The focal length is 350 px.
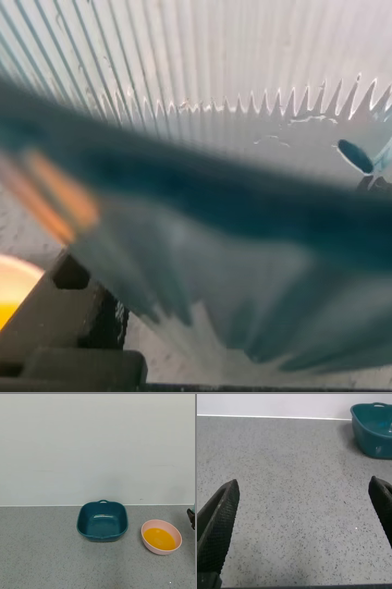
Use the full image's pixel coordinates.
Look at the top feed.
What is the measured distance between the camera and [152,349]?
0.23 meters

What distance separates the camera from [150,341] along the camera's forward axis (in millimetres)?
231

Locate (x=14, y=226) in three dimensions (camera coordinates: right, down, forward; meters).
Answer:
(-0.142, 0.024, 0.288)

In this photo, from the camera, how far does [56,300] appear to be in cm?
7.8

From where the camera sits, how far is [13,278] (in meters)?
0.19

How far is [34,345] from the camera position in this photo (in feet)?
0.22

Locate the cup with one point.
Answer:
(292, 163)

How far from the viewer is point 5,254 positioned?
273 millimetres

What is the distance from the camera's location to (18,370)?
6.5 cm

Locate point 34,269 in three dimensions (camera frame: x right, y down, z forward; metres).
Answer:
(-0.081, 0.037, 0.185)

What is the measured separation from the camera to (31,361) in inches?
2.49
